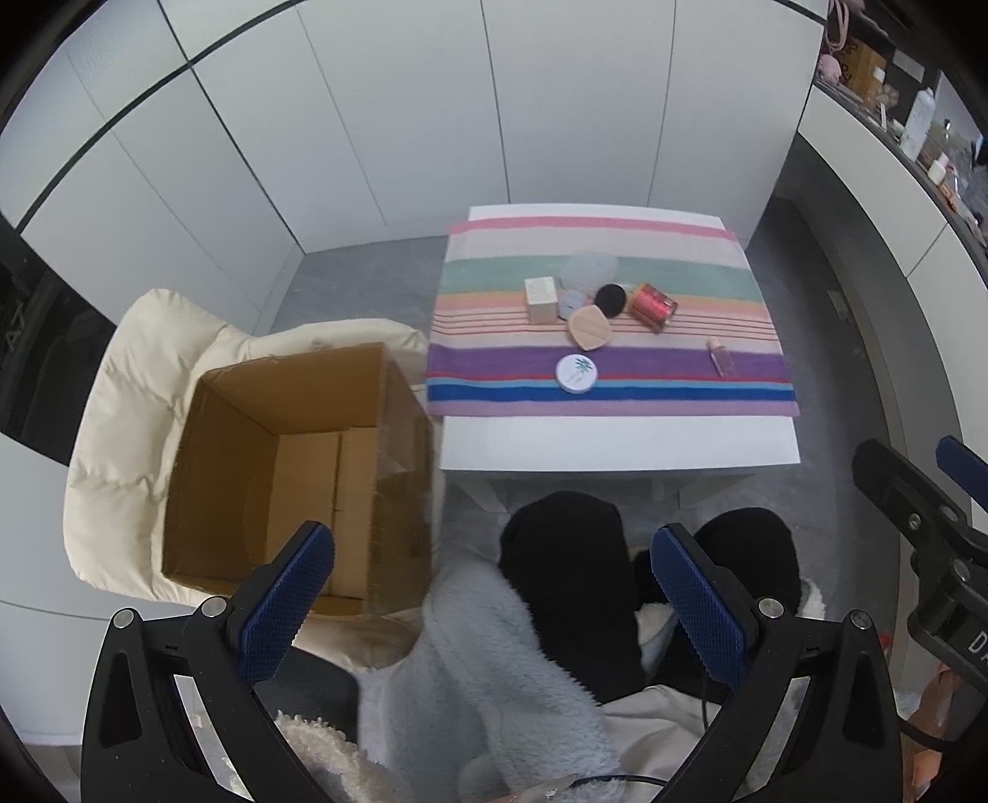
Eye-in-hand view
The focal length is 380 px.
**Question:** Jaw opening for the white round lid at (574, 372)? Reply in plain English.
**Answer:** The white round lid at (574, 372) has a width of 0.06 m.

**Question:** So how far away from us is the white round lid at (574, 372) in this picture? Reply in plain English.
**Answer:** The range from the camera to the white round lid at (574, 372) is 0.52 m.

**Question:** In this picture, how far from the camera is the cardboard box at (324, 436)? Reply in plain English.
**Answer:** The camera sees the cardboard box at (324, 436) at a depth of 0.58 m.

